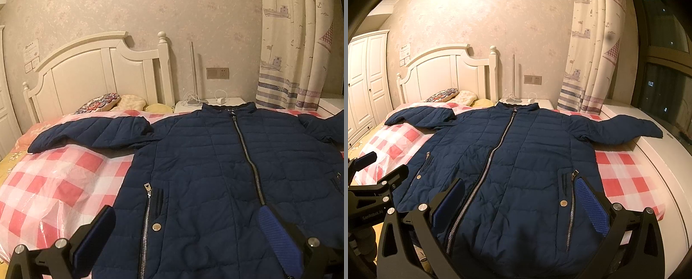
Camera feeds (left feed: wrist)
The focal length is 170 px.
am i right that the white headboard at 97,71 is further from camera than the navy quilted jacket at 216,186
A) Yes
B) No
A
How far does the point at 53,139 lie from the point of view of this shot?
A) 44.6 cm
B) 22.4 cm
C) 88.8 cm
A
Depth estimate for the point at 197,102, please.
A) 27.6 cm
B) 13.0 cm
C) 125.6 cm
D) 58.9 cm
C
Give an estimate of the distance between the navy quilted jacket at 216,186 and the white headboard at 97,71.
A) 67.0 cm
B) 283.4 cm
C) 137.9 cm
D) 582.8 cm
C
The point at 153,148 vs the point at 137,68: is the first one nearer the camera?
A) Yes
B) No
A
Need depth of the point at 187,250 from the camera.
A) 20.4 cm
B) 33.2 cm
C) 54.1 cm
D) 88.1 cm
A
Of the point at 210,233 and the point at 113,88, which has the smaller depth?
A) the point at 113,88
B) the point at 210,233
B
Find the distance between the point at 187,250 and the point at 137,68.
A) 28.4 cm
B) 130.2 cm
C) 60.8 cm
B
